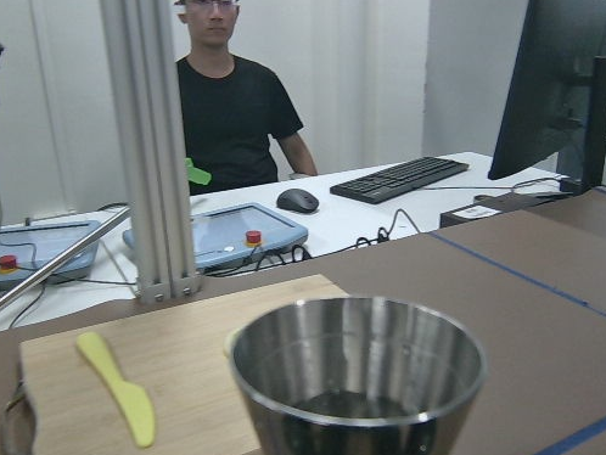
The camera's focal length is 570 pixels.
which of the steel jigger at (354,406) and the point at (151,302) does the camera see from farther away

the point at (151,302)

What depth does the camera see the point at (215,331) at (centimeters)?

approximately 55.1 centimeters

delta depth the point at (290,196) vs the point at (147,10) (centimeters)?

approximately 74.6 centimeters

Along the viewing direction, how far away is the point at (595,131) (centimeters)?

approximately 111.0 centimeters

